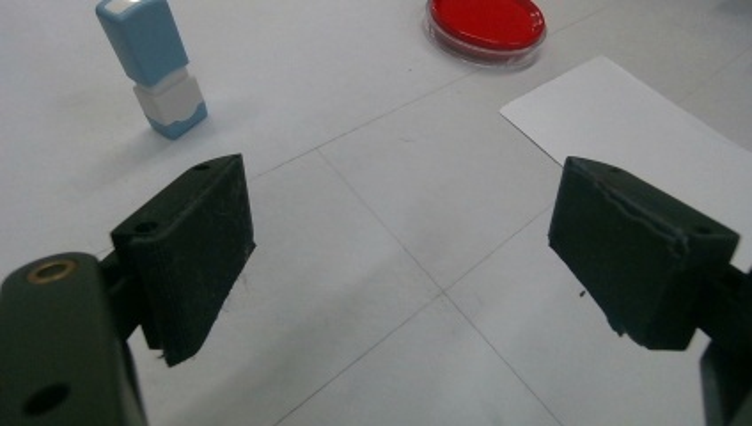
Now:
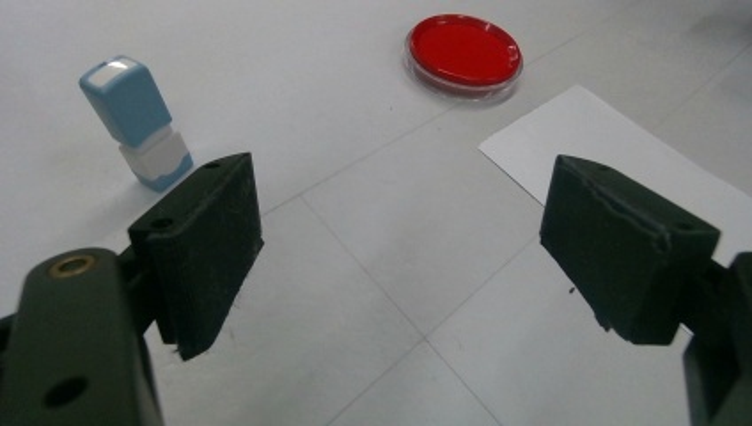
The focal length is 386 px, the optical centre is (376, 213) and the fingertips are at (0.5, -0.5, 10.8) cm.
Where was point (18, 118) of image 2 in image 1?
[30, 62]
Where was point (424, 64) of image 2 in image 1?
[446, 27]
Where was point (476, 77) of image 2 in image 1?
[498, 41]
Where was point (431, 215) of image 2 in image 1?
[451, 174]
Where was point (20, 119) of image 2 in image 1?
[32, 63]
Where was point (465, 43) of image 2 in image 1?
[488, 8]
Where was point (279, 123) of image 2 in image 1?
[296, 79]
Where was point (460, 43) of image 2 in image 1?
[482, 8]
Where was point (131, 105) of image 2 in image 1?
[148, 39]
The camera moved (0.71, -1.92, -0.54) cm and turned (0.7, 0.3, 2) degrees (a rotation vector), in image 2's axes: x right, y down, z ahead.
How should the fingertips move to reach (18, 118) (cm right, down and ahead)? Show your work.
In image 1: (30, 62)
Lens distortion: small
Corrected for the turn = (30, 62) rotated by (-0.7, -0.3, -2) degrees = (23, 79)
Shift in y = 79 - 118 = -39 px
Pixels from centre = 79 - 213 = -134 px
Depth = (focal length * move down - pixels from centre * move ahead) / shift = (386 * (-1.92) - (-134) * (-0.54)) / (-39) = (-741.12 - 72.36) / (-39) = -813.48 / (-39) = 20.9 cm
Right of the camera ≈ -19.6 cm
Down from the camera ≈ -5.2 cm
From the fingertips = (right, down, depth) - fingertips = (-19.6, -5.2, 20.9) - (0.5, -0.5, 10.8) = (-20.1, -4.7, 10.1) cm
Between the fingers? no
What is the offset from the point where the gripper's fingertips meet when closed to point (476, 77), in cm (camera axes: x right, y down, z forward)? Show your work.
In image 1: (498, 41)
Lens distortion: small
Corrected for the turn = (498, 41) rotated by (-0.7, -0.3, -2) degrees = (489, 43)
Shift in y = 43 - 77 = -34 px
Pixels from centre = 43 - 213 = -170 px
Depth = (focal length * move down - pixels from centre * move ahead) / shift = (386 * (-1.92) - (-170) * (-0.54)) / (-34) = (-741.12 - 91.8) / (-34) = -832.92 / (-34) = 24.5 cm
Right of the camera = (x - centre x) * depth / focal length = (476 - 376) * 24.5 / 386 = 6.3 cm
Down from the camera = (y - centre y) * depth / focal length = (77 - 213) * 24.5 / 386 = -8.6 cm
From the fingertips = (right, down, depth) - fingertips = (6.3, -8.6, 24.5) - (0.5, -0.5, 10.8) = (5.8, -8.1, 13.7) cm
Between the fingers? no
